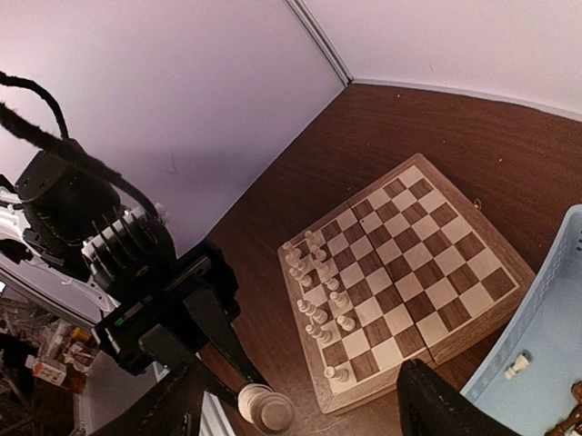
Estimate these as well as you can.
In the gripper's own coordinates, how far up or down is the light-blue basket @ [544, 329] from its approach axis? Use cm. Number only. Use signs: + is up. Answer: -11.7
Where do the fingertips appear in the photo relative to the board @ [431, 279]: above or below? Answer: below
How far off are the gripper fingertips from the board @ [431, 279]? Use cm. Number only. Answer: 29.0
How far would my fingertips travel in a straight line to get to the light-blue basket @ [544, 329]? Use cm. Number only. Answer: 30.5
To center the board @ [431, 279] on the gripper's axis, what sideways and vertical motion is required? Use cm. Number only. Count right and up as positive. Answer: (15.7, -11.6)
